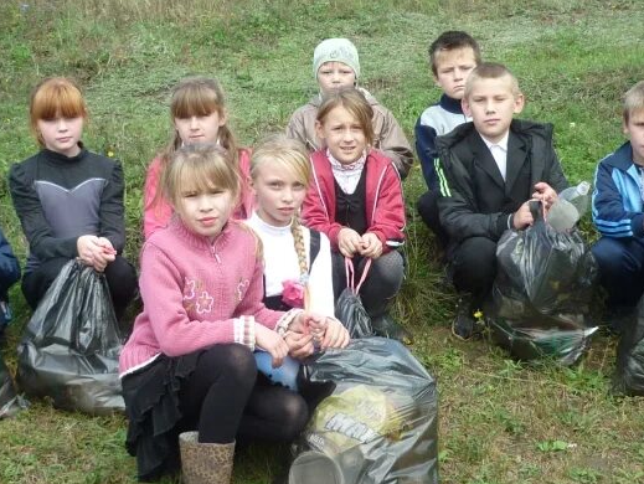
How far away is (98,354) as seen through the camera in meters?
4.16

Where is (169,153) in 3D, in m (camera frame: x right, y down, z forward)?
(-0.63, -0.37, 4.17)

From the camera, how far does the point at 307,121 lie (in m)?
5.13

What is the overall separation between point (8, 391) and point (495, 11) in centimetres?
618

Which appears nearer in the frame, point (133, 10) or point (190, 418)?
point (190, 418)

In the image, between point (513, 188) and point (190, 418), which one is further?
point (513, 188)

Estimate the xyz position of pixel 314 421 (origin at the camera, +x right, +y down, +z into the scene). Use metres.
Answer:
(-0.02, 0.60, 3.37)

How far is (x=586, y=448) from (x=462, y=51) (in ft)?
7.30

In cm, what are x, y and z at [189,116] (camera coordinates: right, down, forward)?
(-58, -55, 441)

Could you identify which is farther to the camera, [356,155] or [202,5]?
[202,5]

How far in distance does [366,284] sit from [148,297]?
1416 millimetres

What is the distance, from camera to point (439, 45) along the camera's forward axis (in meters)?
5.18

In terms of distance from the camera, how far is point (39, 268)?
442 cm

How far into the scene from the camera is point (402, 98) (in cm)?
704

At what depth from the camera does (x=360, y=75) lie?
7.57 metres

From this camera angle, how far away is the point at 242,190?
385 centimetres

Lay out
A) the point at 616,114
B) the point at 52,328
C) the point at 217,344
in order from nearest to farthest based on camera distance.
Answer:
the point at 217,344, the point at 52,328, the point at 616,114

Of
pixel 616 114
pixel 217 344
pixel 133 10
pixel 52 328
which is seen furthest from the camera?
pixel 133 10

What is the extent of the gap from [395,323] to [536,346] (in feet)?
2.24

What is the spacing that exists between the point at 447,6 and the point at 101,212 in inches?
211

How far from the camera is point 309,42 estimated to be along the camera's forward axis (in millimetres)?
8319

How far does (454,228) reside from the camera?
15.1 ft

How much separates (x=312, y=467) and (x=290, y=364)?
0.37 m
